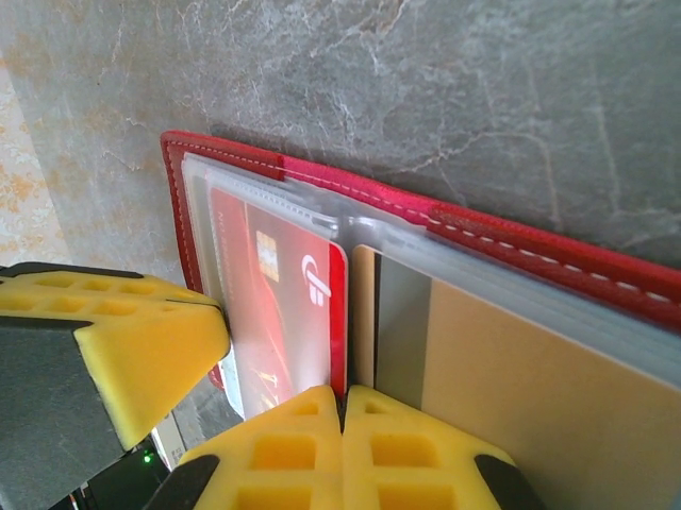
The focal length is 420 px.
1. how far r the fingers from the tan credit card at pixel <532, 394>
Approx. 4.6 cm
